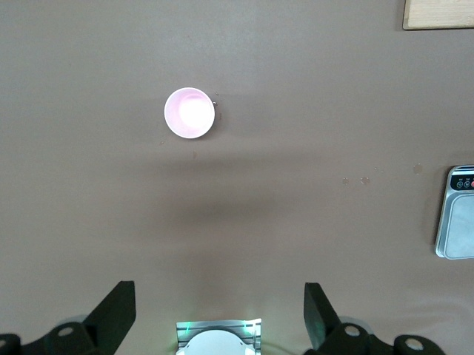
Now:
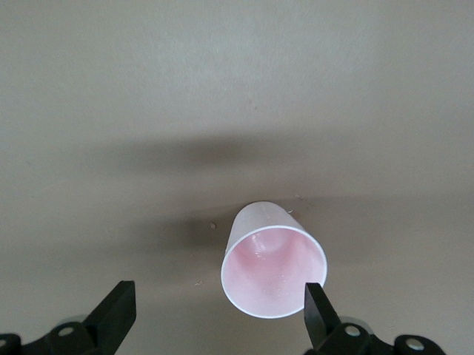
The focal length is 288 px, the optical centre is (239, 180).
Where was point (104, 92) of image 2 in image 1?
[111, 27]
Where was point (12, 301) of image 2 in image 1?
[57, 147]
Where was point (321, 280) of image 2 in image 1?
[212, 119]
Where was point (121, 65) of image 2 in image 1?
[120, 13]
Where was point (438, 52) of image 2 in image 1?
[290, 14]
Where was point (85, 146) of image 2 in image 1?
[100, 57]
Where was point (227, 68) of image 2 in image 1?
[175, 17]
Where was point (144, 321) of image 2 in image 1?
[129, 165]
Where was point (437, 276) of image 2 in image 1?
[300, 149]
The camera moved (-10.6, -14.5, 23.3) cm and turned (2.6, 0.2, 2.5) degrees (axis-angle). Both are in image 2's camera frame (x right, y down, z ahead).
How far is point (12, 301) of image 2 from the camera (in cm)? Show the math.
Match in image 1: (57, 147)
Lens distortion: small
Without the rotation = (57, 147) rotated by (-2.6, -0.2, -2.5) degrees = (55, 168)
Parallax in y = 168 - 301 = -133 px
Pixels from centre = 168 - 180 = -12 px
Depth = (focal length * move down - pixels from centre * move ahead) / parallax = (288 * (-14.5) - (-12) * 23.3) / (-133) = (-4176 - (-279.6)) / (-133) = -3896.4 / (-133) = 29.3 cm
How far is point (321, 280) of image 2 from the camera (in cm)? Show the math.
Match in image 1: (212, 119)
Lens distortion: small
Without the rotation = (212, 119) rotated by (-2.6, -0.2, -2.5) degrees = (209, 134)
Parallax in y = 134 - 280 = -146 px
Pixels from centre = 134 - 180 = -46 px
Depth = (focal length * move down - pixels from centre * move ahead) / parallax = (288 * (-14.5) - (-46) * 23.3) / (-146) = (-4176 - (-1071.8)) / (-146) = -3104.2 / (-146) = 21.3 cm
